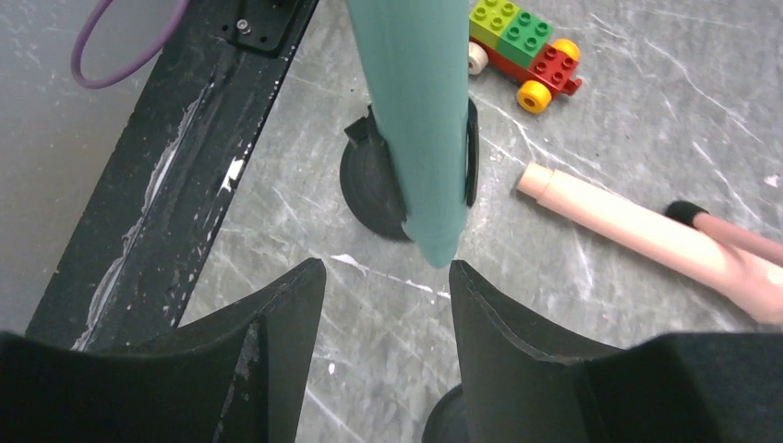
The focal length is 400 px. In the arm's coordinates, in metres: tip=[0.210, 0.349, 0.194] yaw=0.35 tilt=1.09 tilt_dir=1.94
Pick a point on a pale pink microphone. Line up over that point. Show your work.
Pale pink microphone: pixel (716, 263)
Spot straight below the gripper: (400, 290)
Offset right in the image ~ 0.231 m
Offset up in the image ~ 0.018 m
Image right, in the arm's axes = (cos(yaw), sin(yaw)) = (cos(0.35), sin(0.35)) = (0.939, 0.343)
Image up, in the arm's axes = (-sin(yaw), cos(yaw)) = (-0.343, 0.939)
Move = offset right * image right + offset up * image up = 0.231 * (0.939, 0.343) + 0.018 * (-0.343, 0.939) = (0.211, 0.096) m
New position = tip + move = (0.210, 0.349) + (0.211, 0.096) = (0.421, 0.445) m
Distance to move = sqrt(0.211**2 + 0.096**2) = 0.232 m
Lined up to begin with (within 0.02 m)? 0.232 >= 0.02, so no
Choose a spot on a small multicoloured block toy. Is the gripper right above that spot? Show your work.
Small multicoloured block toy: pixel (510, 46)
Spot straight below the gripper: (400, 290)
Offset right in the image ~ 0.089 m
Offset up in the image ~ 0.191 m
Image right, in the arm's axes = (cos(yaw), sin(yaw)) = (cos(0.35), sin(0.35)) = (0.939, 0.343)
Image up, in the arm's axes = (-sin(yaw), cos(yaw)) = (-0.343, 0.939)
Move = offset right * image right + offset up * image up = 0.089 * (0.939, 0.343) + 0.191 * (-0.343, 0.939) = (0.018, 0.210) m
New position = tip + move = (0.210, 0.349) + (0.018, 0.210) = (0.228, 0.559) m
Distance to move = sqrt(0.018**2 + 0.210**2) = 0.211 m
Lined up (within 0.02 m)? 0.211 >= 0.02, so no
